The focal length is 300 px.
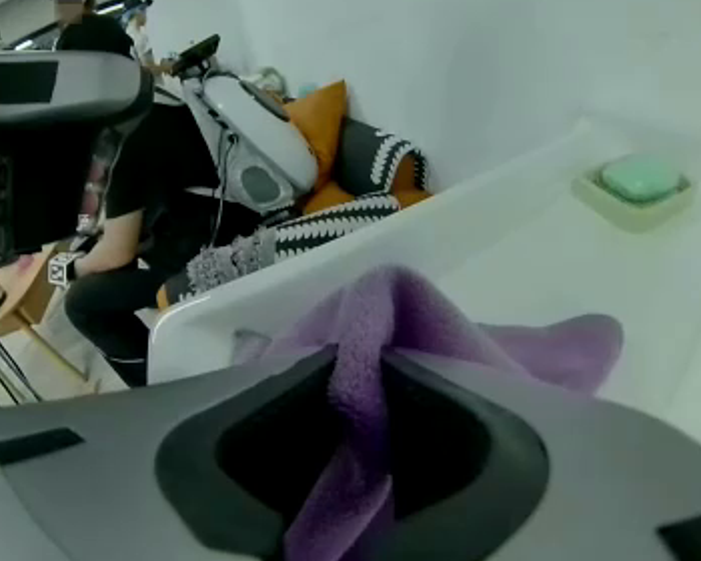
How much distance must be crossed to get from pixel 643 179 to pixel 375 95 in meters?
0.715

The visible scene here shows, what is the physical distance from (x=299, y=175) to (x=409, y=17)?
0.495 meters

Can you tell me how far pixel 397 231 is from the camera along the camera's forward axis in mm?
212

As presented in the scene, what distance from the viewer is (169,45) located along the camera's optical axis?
222.6cm

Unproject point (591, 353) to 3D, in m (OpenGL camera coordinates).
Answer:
(0.132, -0.048, -0.145)

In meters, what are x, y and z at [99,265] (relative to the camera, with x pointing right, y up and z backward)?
(-0.655, 0.004, -0.676)

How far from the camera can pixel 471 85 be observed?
17.00 inches

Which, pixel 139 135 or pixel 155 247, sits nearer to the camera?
pixel 139 135

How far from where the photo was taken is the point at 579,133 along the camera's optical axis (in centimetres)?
27.4

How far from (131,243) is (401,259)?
2.464 feet

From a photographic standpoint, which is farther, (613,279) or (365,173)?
(365,173)

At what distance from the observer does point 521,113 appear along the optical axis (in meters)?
0.379

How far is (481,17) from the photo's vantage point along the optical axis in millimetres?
330

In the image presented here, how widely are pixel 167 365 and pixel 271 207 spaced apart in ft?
2.297

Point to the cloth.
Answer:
[501, 341]

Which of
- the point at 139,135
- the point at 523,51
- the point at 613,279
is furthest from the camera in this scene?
the point at 139,135

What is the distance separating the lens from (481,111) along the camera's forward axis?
1.471 ft

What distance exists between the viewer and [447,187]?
0.660 meters
